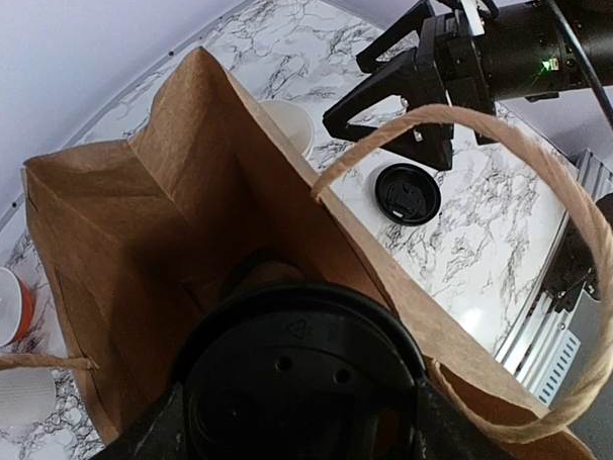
**Question:** Is the gap between the fingertips and the lid at [407, 192] smaller than 900 mm? Write 1 for yes and 0 for no.
**Answer:** 1

